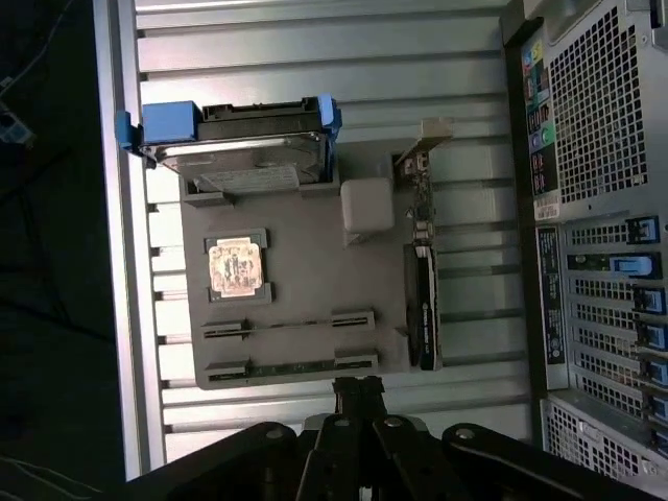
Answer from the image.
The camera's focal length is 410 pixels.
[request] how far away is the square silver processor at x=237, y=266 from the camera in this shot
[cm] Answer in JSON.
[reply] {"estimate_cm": 34.9}
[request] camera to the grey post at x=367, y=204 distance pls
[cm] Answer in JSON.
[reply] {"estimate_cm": 22.8}
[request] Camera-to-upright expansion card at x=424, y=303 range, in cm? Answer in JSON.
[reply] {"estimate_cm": 29.0}
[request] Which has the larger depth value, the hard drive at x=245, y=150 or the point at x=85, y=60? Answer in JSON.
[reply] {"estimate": "point at x=85, y=60"}
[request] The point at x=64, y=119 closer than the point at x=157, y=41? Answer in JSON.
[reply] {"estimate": false}
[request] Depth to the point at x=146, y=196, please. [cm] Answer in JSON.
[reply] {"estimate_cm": 37.2}
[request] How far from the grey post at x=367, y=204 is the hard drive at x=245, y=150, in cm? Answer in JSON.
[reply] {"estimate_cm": 7.3}
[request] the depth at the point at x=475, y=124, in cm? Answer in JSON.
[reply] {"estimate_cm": 37.6}
